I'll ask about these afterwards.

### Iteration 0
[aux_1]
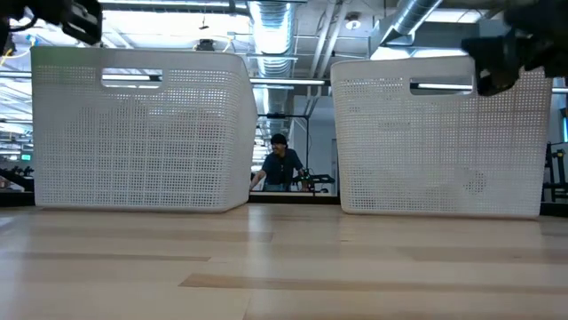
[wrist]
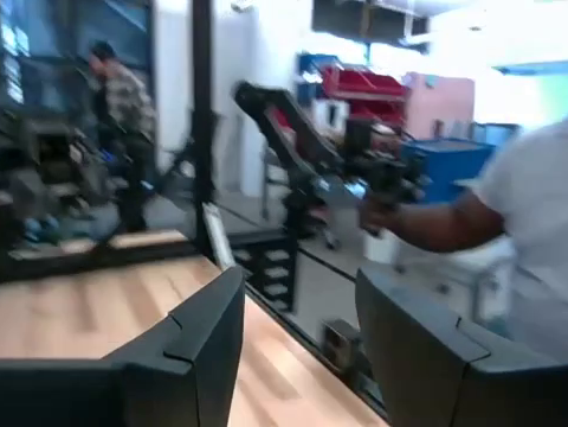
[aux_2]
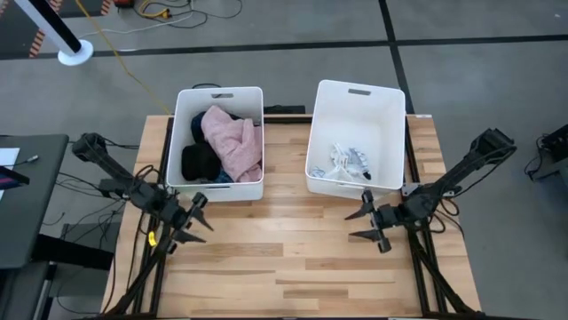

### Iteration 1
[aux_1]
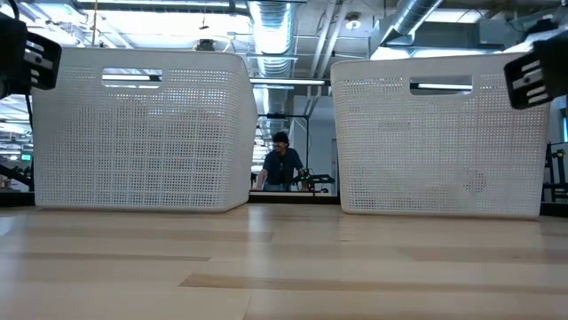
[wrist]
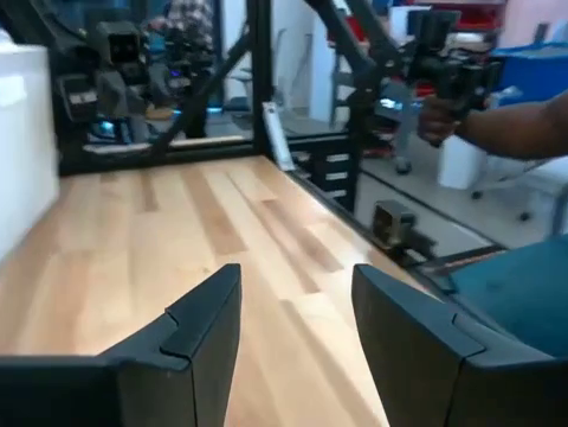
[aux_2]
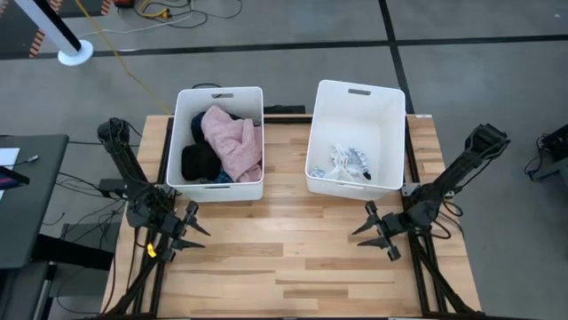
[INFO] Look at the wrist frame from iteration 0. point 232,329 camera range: 0.08 m
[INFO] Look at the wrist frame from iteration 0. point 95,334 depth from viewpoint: 0.52 m
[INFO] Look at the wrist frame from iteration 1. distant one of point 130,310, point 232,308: point 130,310
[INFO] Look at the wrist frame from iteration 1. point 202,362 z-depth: 0.06 m
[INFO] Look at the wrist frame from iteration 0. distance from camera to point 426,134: 3.61 m
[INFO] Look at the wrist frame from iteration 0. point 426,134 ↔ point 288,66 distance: 1.70 m
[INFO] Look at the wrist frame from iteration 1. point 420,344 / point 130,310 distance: 0.32 m
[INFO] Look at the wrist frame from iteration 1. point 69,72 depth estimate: 0.50 m
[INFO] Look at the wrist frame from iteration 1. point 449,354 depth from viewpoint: 0.06 m
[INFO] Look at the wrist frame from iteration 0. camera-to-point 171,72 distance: 3.85 m
